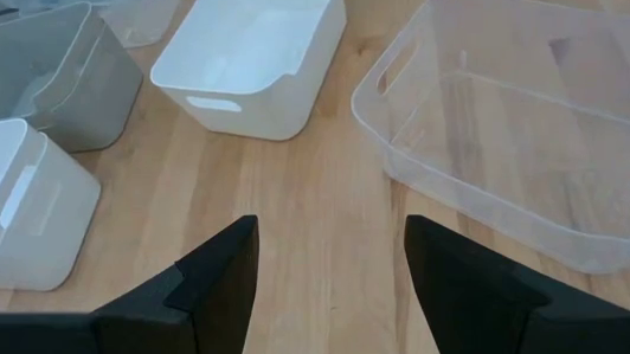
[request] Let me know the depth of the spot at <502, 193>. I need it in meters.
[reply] 0.292
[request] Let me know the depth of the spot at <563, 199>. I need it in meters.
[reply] 0.278
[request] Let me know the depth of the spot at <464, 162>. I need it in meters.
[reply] 0.311
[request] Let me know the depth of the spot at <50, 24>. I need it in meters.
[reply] 0.435
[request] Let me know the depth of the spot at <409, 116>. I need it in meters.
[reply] 0.346
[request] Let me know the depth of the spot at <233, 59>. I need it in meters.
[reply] 0.438
